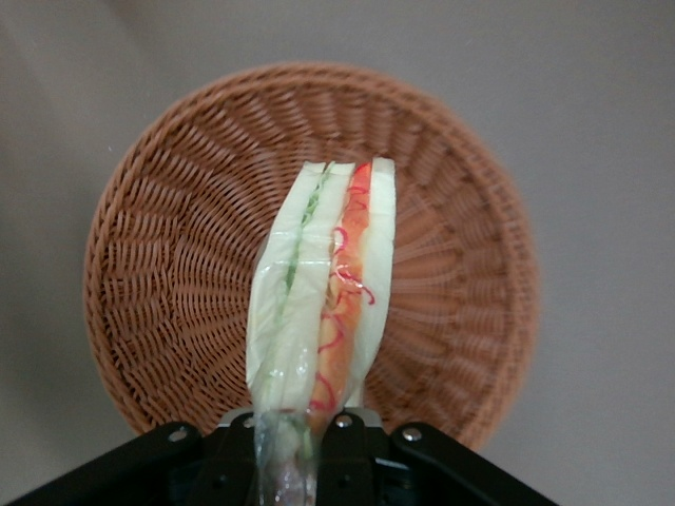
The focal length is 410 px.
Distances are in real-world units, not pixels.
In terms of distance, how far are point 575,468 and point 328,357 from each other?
0.914 feet

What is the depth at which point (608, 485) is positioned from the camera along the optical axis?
0.301 metres

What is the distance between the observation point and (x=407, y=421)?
0.285m

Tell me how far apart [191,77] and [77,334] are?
0.742 ft

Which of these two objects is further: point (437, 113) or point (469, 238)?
point (469, 238)

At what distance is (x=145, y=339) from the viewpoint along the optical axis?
0.961 ft

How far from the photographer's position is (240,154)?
29.6 centimetres

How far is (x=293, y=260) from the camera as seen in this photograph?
0.148 meters

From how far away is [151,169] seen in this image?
27.2cm

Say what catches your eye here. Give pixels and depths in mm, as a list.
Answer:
- sandwich (340, 290): 141 mm
- basket weave (180, 253): 307 mm

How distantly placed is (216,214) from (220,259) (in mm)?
34

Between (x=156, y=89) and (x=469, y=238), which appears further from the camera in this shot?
(x=156, y=89)

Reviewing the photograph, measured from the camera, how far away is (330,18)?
0.302 meters

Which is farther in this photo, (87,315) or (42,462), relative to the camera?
(42,462)

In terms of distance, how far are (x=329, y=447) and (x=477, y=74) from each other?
283mm

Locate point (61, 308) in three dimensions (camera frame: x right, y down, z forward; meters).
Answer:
(-0.228, 0.041, 0.332)

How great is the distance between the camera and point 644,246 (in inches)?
11.42

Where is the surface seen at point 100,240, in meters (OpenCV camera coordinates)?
(-0.159, -0.012, 0.269)
